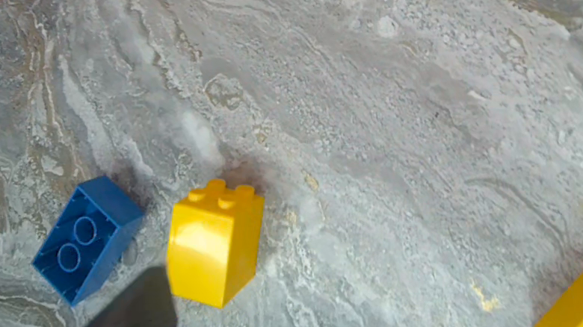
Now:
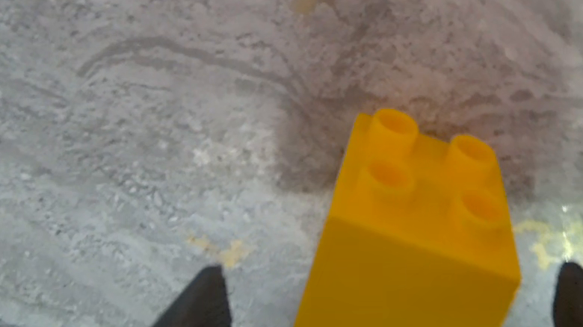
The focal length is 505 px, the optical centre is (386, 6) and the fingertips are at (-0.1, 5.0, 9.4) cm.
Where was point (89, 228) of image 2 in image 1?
[424, 254]
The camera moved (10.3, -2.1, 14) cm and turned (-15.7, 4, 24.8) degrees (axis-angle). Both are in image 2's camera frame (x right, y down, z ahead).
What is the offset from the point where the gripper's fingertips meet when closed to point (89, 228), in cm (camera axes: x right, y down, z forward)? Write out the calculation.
In image 1: (424, 254)
Lens distortion: small
Corrected for the turn = (424, 254) rotated by (15.7, -4, -24.8) degrees = (451, 75)
Disparity in x = 451 - 89 = 362 px
Pixels from centre = 451 - 386 = 65 px
Depth = (focal length · move right - pixels from centre · move ahead) / disparity = (505 · 10.3 - 65 · 14) / 362 = (5201.5 - 910) / 362 = 4291.5 / 362 = 11.9 cm
Right of the camera ≈ -7.0 cm
Down from the camera ≈ 4.9 cm
Offset = (right, down, depth) - fingertips = (-7.0, 4.9, 11.9) - (-0.1, 5.0, 9.4) = (-6.9, -0.1, 2.5) cm
Would closing now pinch that exact spot? no
